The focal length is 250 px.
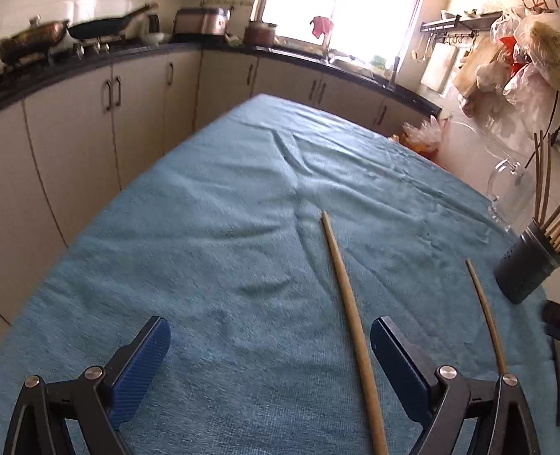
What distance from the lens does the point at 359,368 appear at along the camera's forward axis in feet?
0.420

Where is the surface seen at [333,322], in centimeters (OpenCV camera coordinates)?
(3.4, 6.0, 15.1)

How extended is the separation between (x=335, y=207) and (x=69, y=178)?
2.955 feet

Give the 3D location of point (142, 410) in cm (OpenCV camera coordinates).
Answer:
(-6.5, 8.5, 8.2)

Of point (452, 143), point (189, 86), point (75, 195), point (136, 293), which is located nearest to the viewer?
point (136, 293)

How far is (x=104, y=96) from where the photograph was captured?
0.670 m

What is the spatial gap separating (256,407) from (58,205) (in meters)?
0.937

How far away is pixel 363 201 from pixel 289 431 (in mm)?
236

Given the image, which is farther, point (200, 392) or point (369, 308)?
point (369, 308)

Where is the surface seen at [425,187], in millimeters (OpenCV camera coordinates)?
(246, -71, 374)

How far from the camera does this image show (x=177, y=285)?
14.0cm

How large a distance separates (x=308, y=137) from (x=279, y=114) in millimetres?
96

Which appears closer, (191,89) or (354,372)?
(354,372)

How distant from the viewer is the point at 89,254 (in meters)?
0.133

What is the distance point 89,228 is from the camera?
147 millimetres

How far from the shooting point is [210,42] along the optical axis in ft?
3.925

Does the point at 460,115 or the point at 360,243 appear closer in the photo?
the point at 360,243

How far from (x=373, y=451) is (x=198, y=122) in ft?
5.785

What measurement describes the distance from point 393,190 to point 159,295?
0.314 m

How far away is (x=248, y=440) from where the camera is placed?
8.7cm

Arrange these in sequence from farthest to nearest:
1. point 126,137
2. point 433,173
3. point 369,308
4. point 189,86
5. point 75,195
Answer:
1. point 189,86
2. point 126,137
3. point 75,195
4. point 433,173
5. point 369,308

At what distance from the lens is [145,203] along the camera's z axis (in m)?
0.181

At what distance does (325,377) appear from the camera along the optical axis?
0.121m
